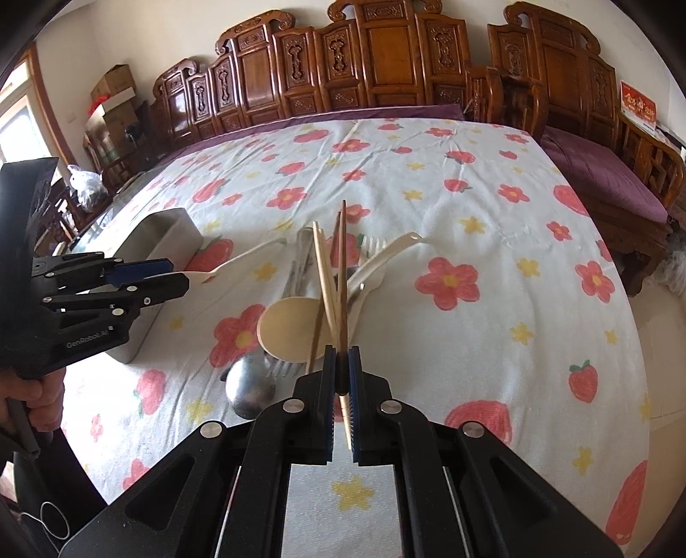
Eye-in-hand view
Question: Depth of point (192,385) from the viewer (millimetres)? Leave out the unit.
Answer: 191

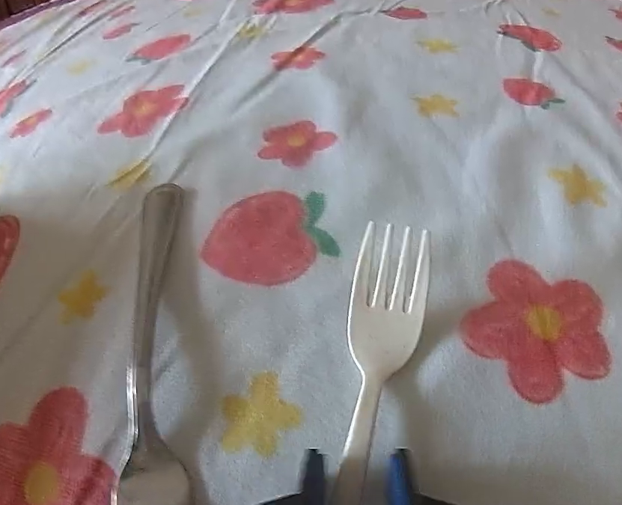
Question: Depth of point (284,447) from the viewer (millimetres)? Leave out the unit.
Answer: 126

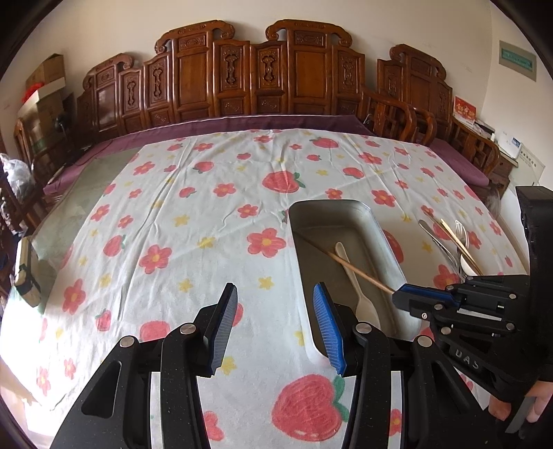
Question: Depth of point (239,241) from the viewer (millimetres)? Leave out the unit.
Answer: 311

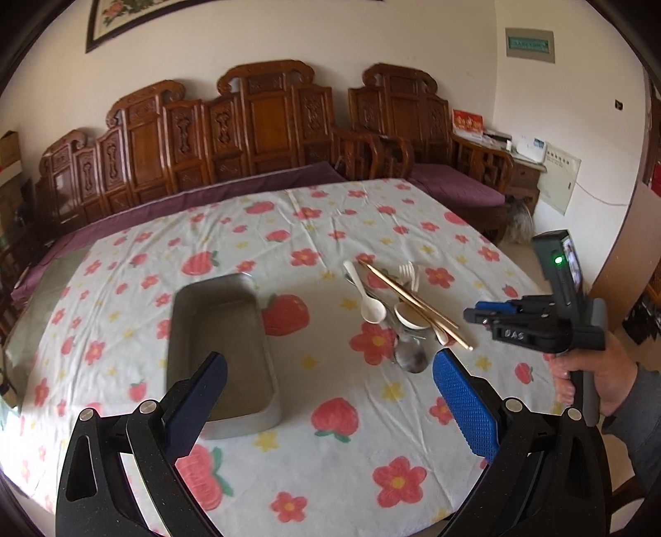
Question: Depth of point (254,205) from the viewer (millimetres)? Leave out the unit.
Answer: 643

